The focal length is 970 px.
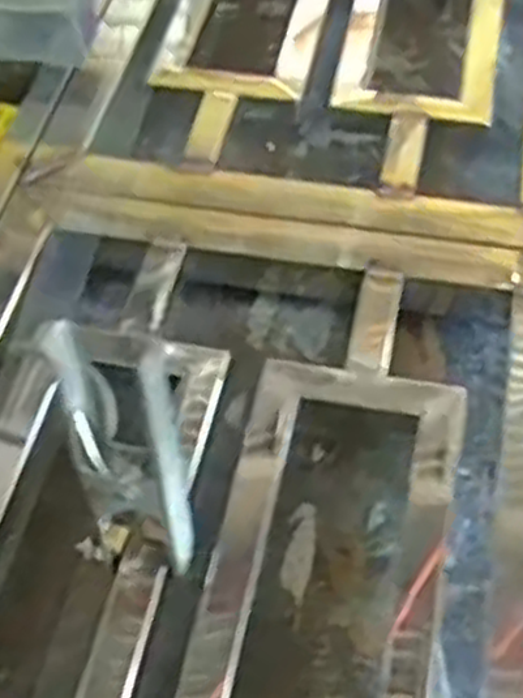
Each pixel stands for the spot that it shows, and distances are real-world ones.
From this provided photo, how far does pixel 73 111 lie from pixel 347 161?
0.228 meters

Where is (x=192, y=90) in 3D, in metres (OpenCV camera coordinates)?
(-0.055, -0.206, 0.781)

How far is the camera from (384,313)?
0.635m

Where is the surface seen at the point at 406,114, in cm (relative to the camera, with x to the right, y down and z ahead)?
(11.2, -18.2, 75.7)

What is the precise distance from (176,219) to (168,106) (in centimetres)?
17.0

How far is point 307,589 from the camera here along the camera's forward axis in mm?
574

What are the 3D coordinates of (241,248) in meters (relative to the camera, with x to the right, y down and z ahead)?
(-0.014, -0.070, 0.676)

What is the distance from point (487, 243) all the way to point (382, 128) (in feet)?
0.493

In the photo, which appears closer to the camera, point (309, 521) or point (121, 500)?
point (121, 500)

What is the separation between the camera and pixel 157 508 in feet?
1.643

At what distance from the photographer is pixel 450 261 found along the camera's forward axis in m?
0.667

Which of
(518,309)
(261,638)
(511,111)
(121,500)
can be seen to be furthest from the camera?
(511,111)

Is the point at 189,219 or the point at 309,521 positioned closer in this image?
the point at 309,521

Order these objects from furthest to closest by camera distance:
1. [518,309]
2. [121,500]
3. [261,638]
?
[518,309], [261,638], [121,500]

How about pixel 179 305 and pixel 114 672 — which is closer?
pixel 114 672

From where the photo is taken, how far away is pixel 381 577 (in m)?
0.576

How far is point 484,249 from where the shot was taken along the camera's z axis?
667 millimetres

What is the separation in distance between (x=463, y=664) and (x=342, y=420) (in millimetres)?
172

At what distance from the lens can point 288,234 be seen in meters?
0.680

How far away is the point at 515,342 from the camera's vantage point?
2.145 ft

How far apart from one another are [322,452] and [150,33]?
398 millimetres

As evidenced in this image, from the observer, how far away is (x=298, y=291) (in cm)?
71.2

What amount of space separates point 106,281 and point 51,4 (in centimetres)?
20.4
